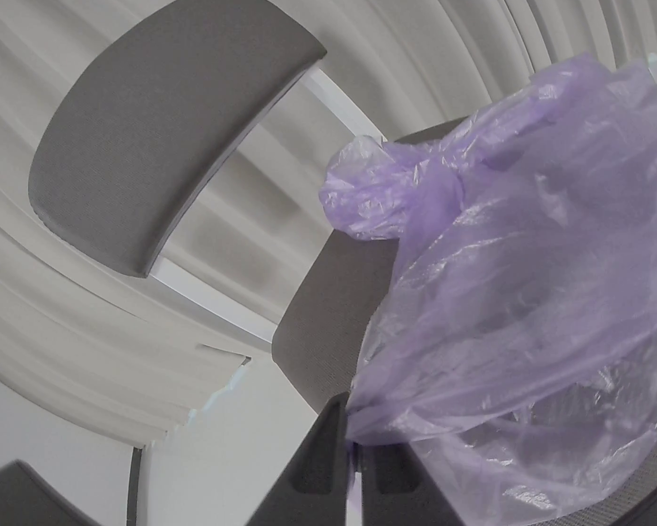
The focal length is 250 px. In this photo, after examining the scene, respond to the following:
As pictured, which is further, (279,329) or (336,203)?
(279,329)

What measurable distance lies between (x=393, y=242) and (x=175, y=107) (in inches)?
10.64

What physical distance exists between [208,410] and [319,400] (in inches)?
54.10

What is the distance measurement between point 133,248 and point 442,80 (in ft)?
2.280

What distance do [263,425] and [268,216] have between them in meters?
0.778

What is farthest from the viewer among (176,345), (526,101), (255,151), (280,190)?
(176,345)

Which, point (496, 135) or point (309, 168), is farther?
point (309, 168)

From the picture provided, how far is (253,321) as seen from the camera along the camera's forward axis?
287 millimetres

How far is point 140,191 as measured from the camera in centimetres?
20.6

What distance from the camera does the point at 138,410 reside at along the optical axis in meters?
1.117

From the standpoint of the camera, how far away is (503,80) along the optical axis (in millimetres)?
438

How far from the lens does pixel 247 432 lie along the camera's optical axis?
33.91 inches

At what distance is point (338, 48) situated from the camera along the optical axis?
40.8 cm

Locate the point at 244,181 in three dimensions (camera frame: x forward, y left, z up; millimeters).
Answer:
(561, 203, 194)

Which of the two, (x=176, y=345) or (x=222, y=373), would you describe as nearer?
(x=176, y=345)

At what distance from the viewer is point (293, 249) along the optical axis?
643 mm

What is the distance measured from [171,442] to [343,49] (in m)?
2.201

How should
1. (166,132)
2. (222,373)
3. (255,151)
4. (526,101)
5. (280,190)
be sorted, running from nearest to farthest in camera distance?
1. (526,101)
2. (166,132)
3. (255,151)
4. (280,190)
5. (222,373)

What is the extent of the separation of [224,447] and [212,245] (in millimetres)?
931

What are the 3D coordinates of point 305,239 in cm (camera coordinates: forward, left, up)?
(66.2, 6.4, 6.5)

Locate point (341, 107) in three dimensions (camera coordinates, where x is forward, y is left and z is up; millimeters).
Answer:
(345, -18, 242)

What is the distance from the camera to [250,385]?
102.4 cm

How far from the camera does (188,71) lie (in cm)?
21.3
